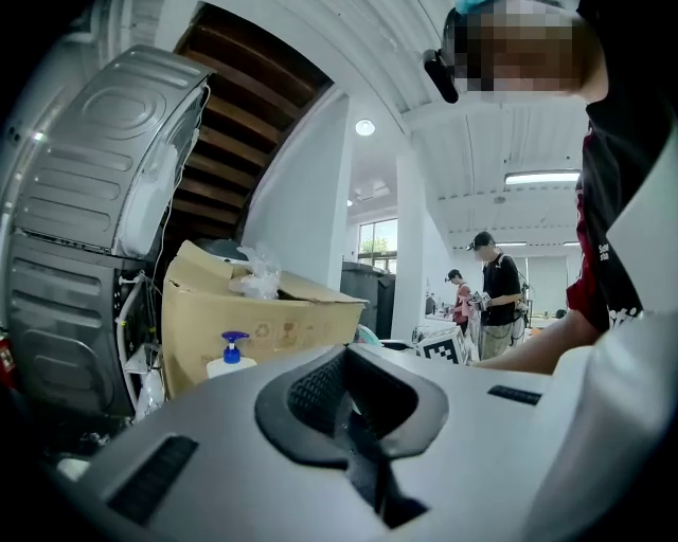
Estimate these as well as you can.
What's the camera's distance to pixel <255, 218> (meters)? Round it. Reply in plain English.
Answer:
The estimated depth of pixel <255, 218> from the camera is 1.72 meters.
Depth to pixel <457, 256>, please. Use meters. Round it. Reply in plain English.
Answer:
Seen from the camera, pixel <457, 256> lies at a depth of 5.16 meters.
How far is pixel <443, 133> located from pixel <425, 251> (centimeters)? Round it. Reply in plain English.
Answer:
As the crow flies, pixel <443, 133> to pixel <425, 251> is 153 centimeters.
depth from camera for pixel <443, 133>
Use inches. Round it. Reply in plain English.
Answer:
The estimated depth of pixel <443, 133> from the camera is 54 inches.
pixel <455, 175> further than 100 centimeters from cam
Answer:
Yep.
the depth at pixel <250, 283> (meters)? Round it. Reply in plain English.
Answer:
The distance from the camera to pixel <250, 283> is 0.38 meters.
